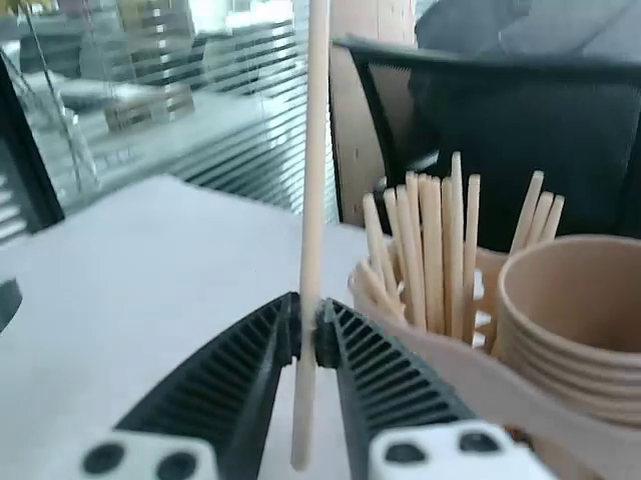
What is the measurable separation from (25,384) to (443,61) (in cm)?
61.4

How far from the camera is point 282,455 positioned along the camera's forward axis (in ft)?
1.065

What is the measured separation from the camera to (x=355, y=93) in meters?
0.925

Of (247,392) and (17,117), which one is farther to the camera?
(17,117)

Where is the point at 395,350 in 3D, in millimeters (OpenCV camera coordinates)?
(18, 27, 105)

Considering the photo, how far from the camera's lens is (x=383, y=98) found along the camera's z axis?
29.60 inches

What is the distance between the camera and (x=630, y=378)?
153mm

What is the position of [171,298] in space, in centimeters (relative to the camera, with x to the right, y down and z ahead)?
(-15.9, 7.3, 50.7)

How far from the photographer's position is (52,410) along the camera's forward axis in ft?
1.261

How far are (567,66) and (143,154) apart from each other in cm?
72.1

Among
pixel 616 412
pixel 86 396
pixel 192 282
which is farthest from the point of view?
pixel 192 282

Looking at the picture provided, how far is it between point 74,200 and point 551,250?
0.801 metres

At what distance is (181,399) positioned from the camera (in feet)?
0.294

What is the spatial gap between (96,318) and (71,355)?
0.176ft

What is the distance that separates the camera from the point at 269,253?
0.571 m

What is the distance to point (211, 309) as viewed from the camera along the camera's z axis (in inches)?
19.00

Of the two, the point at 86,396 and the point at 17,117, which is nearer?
the point at 86,396

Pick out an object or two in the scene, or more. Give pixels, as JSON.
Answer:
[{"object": "basket", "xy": [471, 370]}, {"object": "stick", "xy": [312, 199]}]
